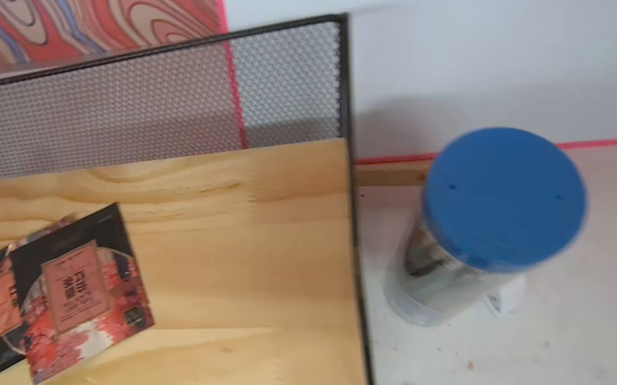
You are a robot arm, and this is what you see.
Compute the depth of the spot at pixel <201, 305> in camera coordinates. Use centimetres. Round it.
23
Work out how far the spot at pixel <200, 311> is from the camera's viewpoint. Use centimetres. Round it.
23
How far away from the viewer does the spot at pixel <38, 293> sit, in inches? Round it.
9
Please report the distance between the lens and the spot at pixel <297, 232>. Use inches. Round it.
10
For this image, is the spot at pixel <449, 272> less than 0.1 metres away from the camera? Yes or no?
no
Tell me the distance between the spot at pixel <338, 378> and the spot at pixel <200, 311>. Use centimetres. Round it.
9
